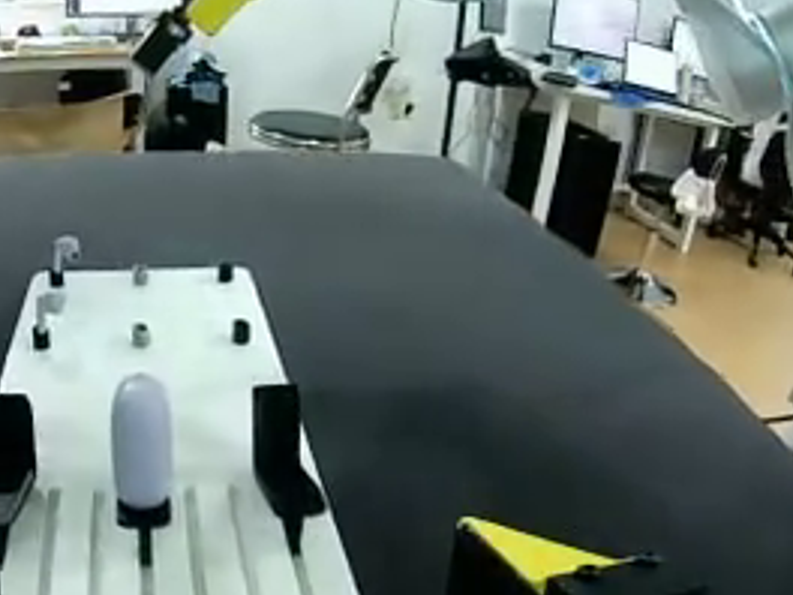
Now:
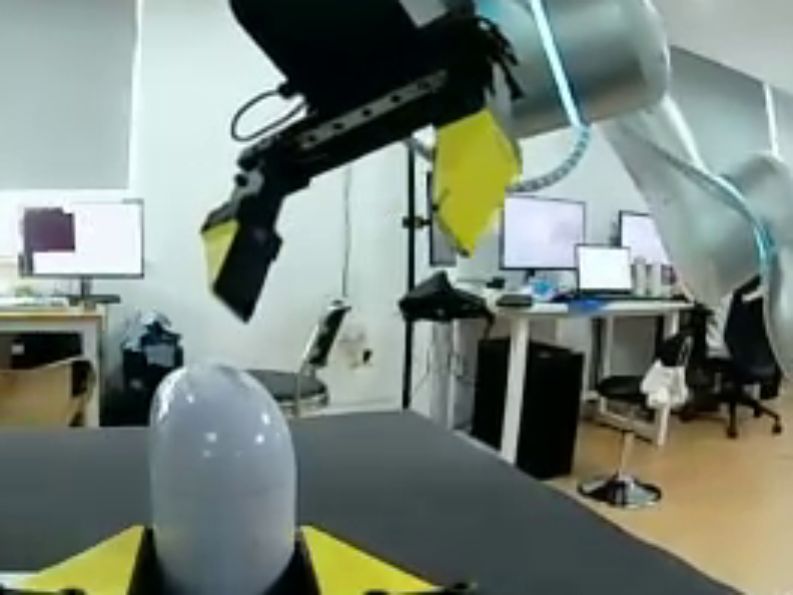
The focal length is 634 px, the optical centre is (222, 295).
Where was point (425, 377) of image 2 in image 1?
[464, 135]
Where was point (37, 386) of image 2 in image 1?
[93, 117]
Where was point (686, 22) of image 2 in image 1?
out of view
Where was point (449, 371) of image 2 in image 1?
[488, 134]
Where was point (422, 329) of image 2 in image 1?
[465, 89]
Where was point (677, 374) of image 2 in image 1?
[707, 186]
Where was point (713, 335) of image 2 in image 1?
[749, 161]
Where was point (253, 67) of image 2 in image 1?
out of view
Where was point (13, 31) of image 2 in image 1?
out of view
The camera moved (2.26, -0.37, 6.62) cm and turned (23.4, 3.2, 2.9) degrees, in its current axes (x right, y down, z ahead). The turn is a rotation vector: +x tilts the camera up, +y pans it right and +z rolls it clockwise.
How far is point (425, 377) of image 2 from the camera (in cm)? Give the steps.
Match in image 1: (464, 135)
Lens distortion: too large to triangulate
Estimated depth ≈ 295.2 cm
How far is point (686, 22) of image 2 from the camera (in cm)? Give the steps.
Match in image 1: out of view, so can't triangulate
Estimated depth ≈ 283.9 cm
